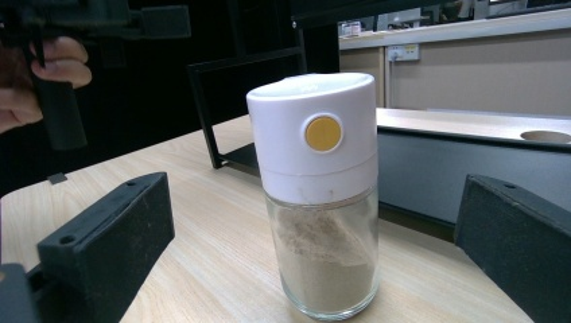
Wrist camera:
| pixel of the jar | (321, 202) |
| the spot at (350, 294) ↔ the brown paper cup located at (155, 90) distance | not in the image |
